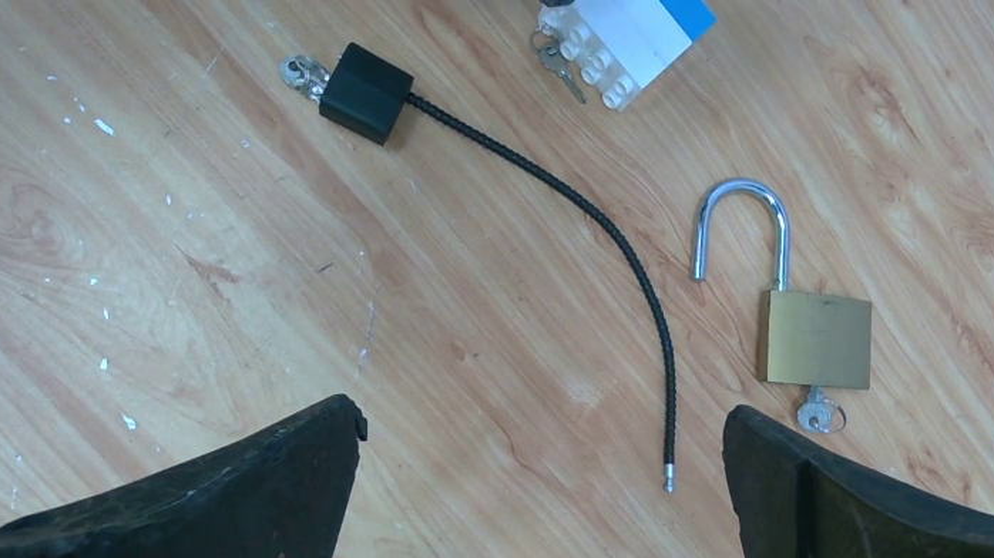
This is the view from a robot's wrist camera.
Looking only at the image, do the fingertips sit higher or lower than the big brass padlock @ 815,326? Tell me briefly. In the image, the fingertips appear lower than the big brass padlock @ 815,326.
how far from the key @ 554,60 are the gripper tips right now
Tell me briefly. Straight-line range from the fingertips to the key @ 554,60: 22.7 cm.
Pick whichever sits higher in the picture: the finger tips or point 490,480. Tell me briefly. The finger tips are higher in the picture.
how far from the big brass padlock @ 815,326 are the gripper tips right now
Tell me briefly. Measured from the fingertips, the big brass padlock @ 815,326 is 23.5 cm away.
